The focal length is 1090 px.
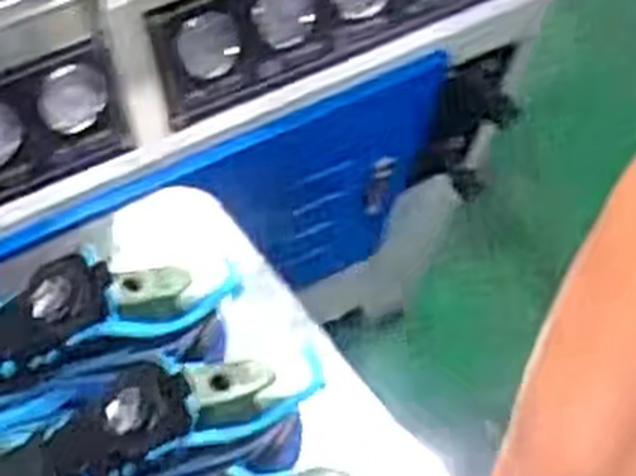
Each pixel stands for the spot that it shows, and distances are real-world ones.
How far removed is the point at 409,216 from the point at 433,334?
1.131ft

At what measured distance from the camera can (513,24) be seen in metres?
1.151

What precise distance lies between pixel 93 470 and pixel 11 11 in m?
0.286

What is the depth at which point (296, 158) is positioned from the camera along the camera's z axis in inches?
42.83

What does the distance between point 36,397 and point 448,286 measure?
1.098 m

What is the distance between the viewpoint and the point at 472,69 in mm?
1169

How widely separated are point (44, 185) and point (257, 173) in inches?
9.28

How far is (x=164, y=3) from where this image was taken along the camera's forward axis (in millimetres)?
928

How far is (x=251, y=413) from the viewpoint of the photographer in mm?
648

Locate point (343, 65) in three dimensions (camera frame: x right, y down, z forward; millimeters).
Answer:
(17, -155, 1038)

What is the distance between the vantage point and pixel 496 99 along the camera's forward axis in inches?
48.43

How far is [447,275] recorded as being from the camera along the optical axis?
171.8 centimetres

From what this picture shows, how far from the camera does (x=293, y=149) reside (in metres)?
1.073

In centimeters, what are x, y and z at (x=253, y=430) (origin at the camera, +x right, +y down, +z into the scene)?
(-3.9, 11.4, 64.6)

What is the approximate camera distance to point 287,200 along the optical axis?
3.731 ft

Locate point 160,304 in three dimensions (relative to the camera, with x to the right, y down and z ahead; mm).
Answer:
(-97, 40, 670)

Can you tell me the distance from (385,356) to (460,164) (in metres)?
0.452
